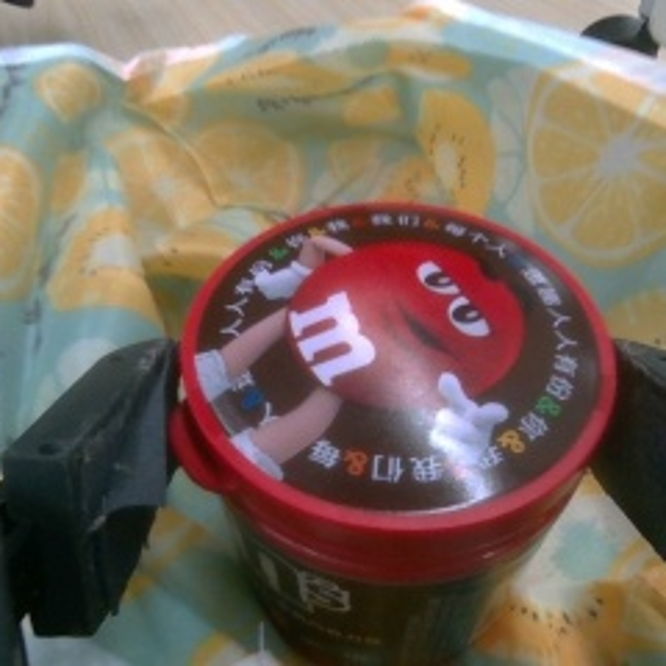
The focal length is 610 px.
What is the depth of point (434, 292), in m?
0.088
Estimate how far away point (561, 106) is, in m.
0.137
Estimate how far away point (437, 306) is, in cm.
8.6
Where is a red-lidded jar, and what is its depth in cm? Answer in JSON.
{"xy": [389, 423], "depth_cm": 7.5}
